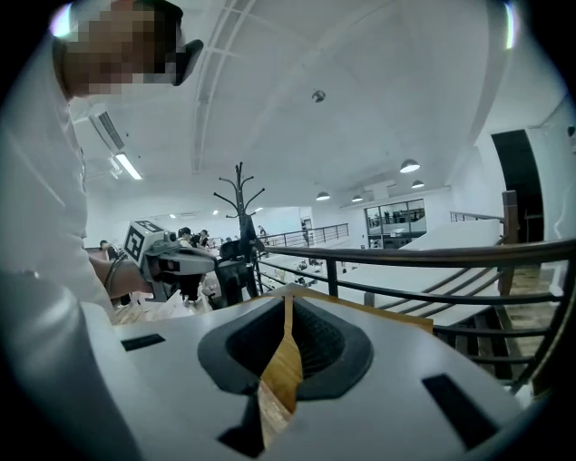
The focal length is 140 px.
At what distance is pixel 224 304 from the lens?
1305 mm

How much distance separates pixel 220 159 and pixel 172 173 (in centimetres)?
162.4

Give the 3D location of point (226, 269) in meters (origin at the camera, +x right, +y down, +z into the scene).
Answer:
(-0.608, 0.389, 1.265)

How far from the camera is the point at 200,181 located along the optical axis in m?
3.84

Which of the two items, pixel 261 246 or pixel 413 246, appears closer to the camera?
pixel 261 246

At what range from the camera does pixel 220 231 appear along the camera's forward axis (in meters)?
4.78

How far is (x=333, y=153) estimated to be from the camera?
13.609 feet

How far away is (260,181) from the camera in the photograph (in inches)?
184.87

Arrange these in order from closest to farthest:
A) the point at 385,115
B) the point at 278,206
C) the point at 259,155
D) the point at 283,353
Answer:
the point at 283,353 → the point at 385,115 → the point at 259,155 → the point at 278,206

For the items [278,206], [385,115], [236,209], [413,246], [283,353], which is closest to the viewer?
[283,353]

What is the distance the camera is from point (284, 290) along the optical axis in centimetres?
101.1

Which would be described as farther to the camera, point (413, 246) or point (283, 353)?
point (413, 246)

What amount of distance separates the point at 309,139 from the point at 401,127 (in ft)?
8.53

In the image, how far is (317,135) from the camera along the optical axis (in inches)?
127.46

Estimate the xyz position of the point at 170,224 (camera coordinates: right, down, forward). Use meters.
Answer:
(-4.162, -0.210, 4.039)

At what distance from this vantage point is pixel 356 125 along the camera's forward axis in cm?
279.4

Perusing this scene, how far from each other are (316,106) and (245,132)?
170.4 centimetres

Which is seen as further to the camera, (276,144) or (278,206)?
(278,206)

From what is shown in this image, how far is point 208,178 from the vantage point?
392.8 cm

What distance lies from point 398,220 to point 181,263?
8.06 m

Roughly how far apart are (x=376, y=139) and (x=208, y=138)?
4.62m

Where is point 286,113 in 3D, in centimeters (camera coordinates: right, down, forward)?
(-4.2, -251.0, 244.0)

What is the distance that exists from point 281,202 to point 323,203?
2.06 meters
